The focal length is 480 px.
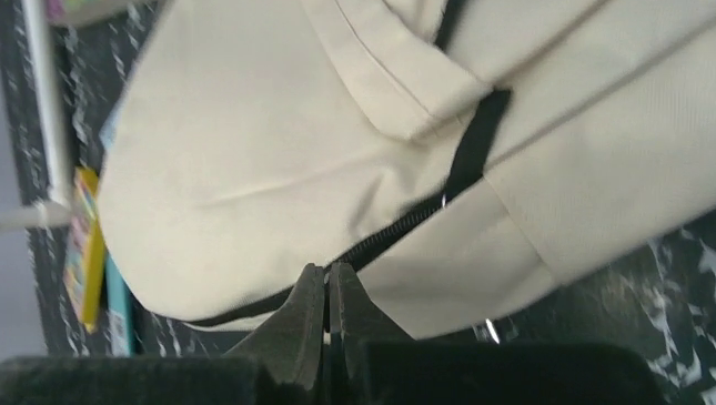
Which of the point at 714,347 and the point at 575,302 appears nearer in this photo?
the point at 714,347

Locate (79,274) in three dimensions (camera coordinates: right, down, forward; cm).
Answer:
(-34.5, 8.9, 57.5)

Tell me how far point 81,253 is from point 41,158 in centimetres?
21.2

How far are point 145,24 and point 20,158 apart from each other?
426 mm

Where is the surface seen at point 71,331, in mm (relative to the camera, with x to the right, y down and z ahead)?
(-427, 192, 691)

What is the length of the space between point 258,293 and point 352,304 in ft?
0.281

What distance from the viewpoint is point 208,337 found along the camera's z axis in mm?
477

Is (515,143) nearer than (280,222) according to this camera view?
Yes

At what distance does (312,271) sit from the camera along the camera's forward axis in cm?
12.9

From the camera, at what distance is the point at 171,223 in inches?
7.95

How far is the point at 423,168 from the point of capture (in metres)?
0.154

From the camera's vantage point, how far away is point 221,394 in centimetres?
3.1

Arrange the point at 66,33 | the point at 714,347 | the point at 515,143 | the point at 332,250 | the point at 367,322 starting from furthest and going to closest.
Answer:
the point at 66,33, the point at 714,347, the point at 332,250, the point at 515,143, the point at 367,322

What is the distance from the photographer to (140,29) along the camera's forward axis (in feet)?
1.585

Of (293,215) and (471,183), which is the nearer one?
(471,183)

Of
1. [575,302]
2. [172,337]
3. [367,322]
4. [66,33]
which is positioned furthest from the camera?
[66,33]

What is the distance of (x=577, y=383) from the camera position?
0.108 feet

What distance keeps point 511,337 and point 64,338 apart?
2.295 feet

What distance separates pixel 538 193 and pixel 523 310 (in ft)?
0.534

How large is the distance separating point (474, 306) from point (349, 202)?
5.7 centimetres

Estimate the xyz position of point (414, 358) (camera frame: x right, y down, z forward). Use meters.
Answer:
(0.004, 0.011, 0.034)

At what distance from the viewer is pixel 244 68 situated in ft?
0.669

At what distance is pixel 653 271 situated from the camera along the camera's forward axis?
24.1 cm
